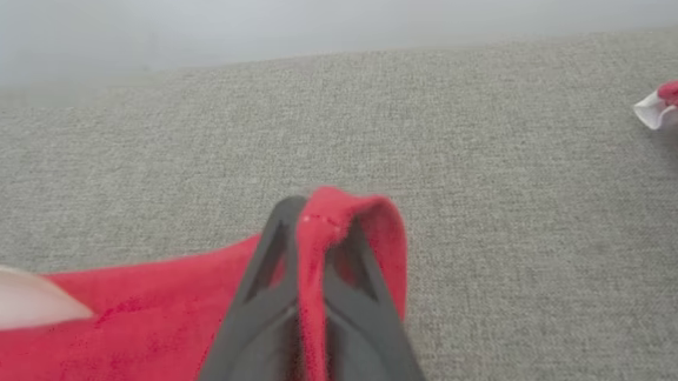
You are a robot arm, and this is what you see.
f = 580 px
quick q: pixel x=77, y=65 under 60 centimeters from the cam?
yes
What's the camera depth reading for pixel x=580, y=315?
15.2 centimeters.
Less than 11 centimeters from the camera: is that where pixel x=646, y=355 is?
no
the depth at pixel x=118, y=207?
20.9 centimeters.
